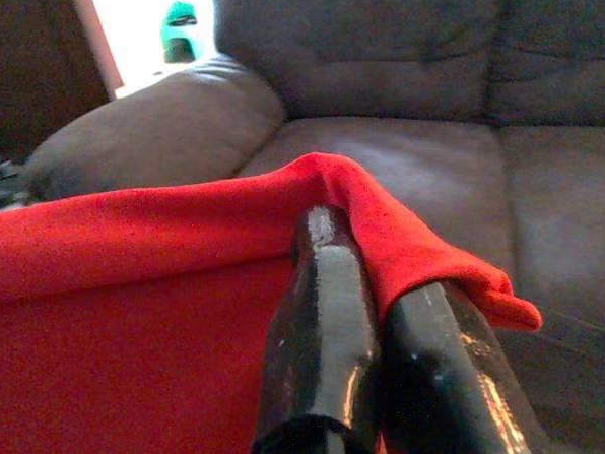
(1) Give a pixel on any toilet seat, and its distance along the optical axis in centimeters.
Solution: I can't find the toilet seat in this picture.
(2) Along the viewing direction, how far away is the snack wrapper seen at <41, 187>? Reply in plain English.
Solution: No snack wrapper in view, so I can't say.
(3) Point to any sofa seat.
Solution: <407, 168>
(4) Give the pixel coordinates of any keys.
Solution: I don't see the keys anywhere in the frame.
